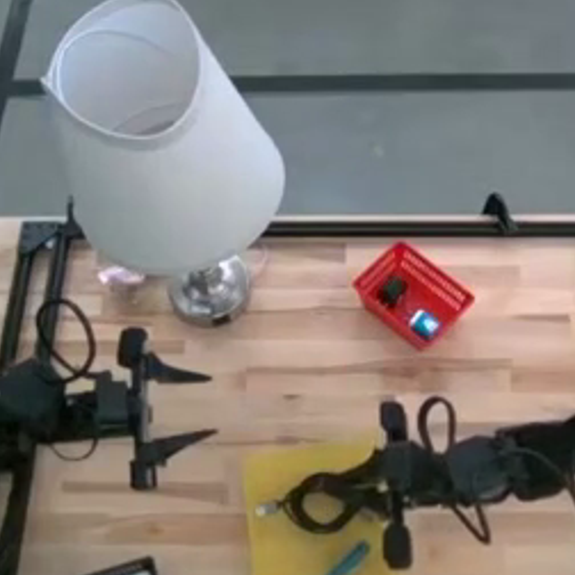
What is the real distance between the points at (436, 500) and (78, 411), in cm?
41.3
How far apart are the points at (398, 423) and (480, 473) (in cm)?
14.4
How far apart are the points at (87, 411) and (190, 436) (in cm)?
11.8
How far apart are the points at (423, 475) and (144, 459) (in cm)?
30.5
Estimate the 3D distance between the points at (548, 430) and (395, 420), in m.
0.171
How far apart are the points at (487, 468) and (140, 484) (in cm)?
37.0
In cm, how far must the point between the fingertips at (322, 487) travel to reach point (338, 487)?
2.3
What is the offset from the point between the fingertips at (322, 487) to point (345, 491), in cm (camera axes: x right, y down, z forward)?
2.6, 0.1, -2.0
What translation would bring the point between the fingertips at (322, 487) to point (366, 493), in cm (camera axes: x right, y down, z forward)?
4.9, 0.1, -3.4
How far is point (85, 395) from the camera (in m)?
0.818
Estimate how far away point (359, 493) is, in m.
0.835
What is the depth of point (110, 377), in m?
0.773
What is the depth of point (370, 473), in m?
0.843
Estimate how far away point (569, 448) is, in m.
0.769
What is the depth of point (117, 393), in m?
0.770
